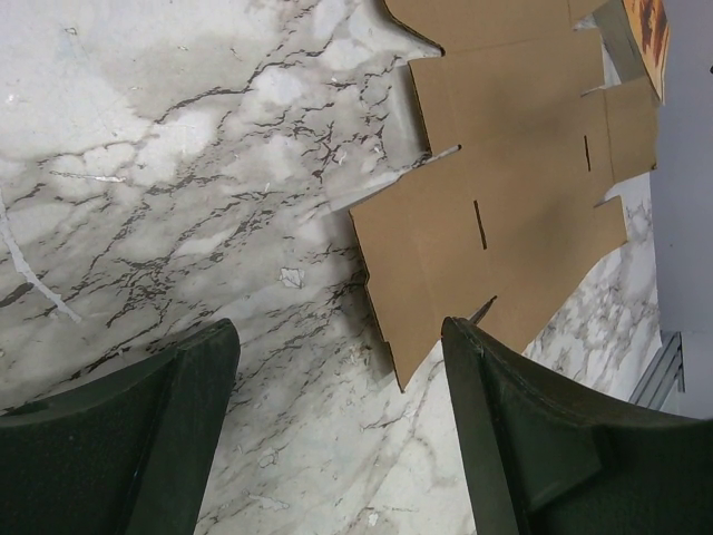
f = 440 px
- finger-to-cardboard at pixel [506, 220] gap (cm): 16.9
